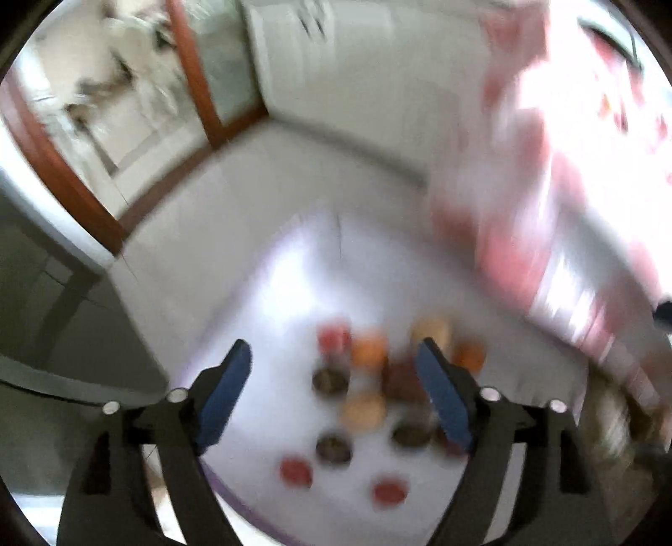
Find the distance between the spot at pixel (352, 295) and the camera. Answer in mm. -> 317 mm.
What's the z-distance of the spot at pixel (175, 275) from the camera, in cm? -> 86.1 cm.
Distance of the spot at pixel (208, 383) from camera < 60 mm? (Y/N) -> N.
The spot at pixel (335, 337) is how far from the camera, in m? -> 0.274 m.
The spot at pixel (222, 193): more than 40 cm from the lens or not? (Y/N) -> Y.
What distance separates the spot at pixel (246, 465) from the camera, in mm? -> 216 mm.
